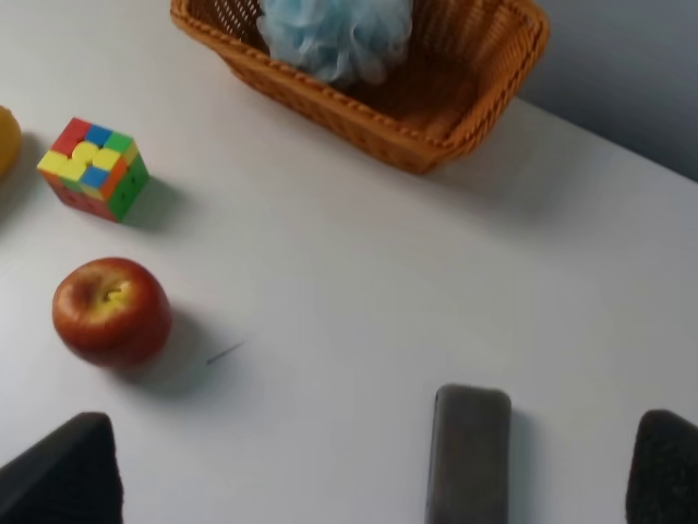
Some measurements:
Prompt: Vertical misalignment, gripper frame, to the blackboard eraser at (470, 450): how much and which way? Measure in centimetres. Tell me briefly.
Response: Just 21.3 cm down.

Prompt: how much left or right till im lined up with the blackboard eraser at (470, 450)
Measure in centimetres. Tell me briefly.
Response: It comes to 8.1 cm right.

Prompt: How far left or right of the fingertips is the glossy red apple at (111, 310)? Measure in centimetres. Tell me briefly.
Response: Around 16.1 cm left.

